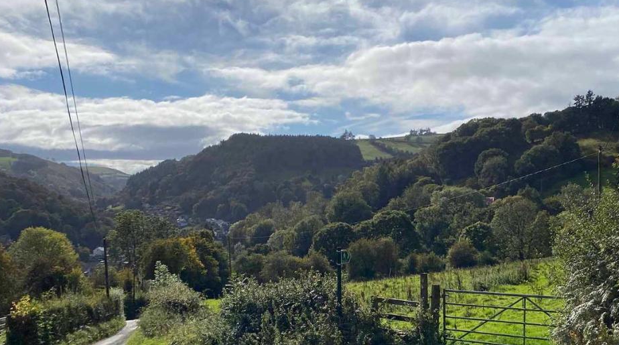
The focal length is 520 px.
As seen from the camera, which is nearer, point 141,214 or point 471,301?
point 471,301

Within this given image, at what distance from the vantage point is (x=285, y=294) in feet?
48.6

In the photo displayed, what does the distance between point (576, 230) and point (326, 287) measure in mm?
6454

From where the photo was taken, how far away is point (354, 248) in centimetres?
4699

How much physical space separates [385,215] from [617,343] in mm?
50575

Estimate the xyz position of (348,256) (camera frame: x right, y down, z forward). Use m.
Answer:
(1.00, 2.11, 13.17)

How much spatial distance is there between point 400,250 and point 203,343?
40.6 meters

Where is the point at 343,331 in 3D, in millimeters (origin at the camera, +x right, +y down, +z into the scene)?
(851, 3932, 12972)

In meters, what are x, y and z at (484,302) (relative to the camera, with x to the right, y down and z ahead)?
(6.44, 4.78, 18.98)

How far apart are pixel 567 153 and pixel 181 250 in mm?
52208

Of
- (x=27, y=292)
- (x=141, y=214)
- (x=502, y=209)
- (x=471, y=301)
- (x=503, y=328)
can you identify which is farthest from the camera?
(x=141, y=214)

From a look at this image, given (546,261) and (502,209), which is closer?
(546,261)

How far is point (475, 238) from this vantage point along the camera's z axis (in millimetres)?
46952

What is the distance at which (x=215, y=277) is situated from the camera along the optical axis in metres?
58.2

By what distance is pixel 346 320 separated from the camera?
1318 centimetres

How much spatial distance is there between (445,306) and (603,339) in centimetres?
510

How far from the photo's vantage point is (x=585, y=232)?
10.3 meters

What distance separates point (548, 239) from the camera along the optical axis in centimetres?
3699

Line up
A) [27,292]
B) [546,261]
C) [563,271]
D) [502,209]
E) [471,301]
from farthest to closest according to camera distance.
[502,209] → [27,292] → [546,261] → [471,301] → [563,271]

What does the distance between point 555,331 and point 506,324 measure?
6.82 meters

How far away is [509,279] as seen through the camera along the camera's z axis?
23.9 metres

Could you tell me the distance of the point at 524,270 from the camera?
81.8 feet

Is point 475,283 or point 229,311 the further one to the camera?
point 475,283
